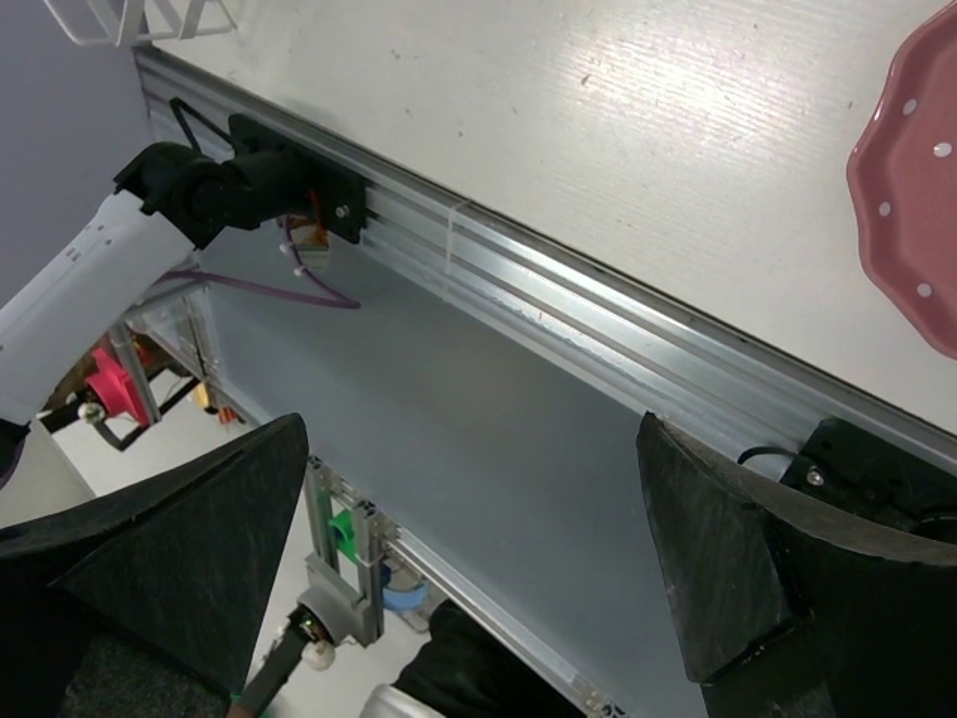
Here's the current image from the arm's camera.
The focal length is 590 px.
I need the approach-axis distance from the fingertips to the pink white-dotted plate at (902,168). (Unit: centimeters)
15.8 centimeters

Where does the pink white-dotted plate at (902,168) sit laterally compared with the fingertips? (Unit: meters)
right 0.194 meters

